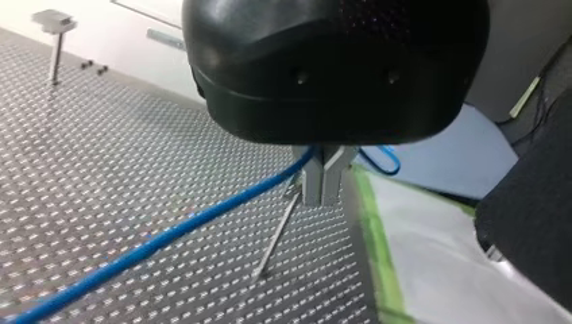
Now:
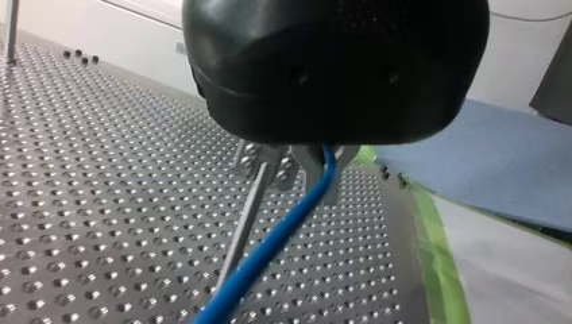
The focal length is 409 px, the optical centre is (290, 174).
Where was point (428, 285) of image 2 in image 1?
[367, 239]
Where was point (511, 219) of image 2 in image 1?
[422, 187]
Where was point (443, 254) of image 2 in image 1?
[376, 218]
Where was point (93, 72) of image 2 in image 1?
[111, 83]
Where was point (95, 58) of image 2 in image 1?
[104, 67]
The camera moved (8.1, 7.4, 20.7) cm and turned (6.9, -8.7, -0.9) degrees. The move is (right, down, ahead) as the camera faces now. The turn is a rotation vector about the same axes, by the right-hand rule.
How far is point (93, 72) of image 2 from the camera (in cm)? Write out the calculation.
Match in image 1: (111, 83)
Lens distortion: small
Corrected for the turn = (111, 83) rotated by (-6.9, 8.7, 0.9) degrees = (184, 135)
Parallax in x = 184 - 93 = 91 px
Pixels from centre = 184 - 290 = -106 px
Depth = (focal length · move right - pixels from centre · move ahead) / parallax = (409 · 8.1 - (-106) · 20.7) / 91 = (3312.9 - (-2194.2)) / 91 = 5507.1 / 91 = 60.5 cm
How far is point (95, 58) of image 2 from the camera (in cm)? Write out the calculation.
Match in image 1: (104, 67)
Lens distortion: small
Corrected for the turn = (104, 67) rotated by (-6.9, 8.7, 0.9) degrees = (179, 120)
Parallax in x = 179 - 95 = 84 px
Pixels from centre = 179 - 290 = -111 px
Depth = (focal length · move right - pixels from centre · move ahead) / parallax = (409 · 8.1 - (-111) · 20.7) / 84 = (3312.9 - (-2297.7)) / 84 = 5610.6 / 84 = 66.8 cm
